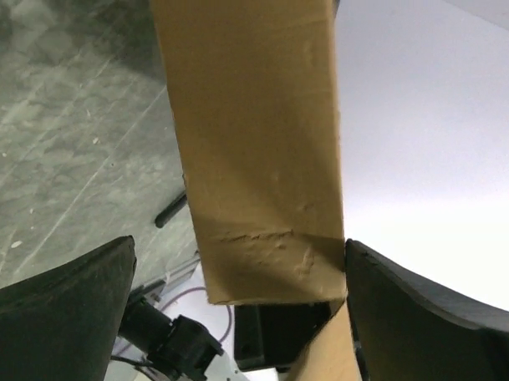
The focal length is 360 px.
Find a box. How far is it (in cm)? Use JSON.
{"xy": [247, 50], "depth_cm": 11.7}
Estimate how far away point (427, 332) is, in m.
0.078
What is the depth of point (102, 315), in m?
0.117
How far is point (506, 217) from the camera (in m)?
0.694
